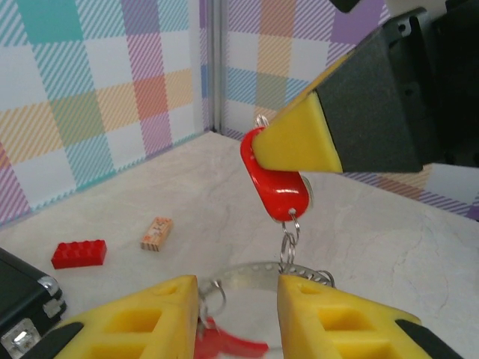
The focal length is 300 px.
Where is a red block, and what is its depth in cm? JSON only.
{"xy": [85, 253], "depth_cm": 40.3}
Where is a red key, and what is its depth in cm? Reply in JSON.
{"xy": [281, 190], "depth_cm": 14.1}
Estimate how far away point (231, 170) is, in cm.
64.5
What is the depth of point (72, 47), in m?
0.505
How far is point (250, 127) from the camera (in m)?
0.836
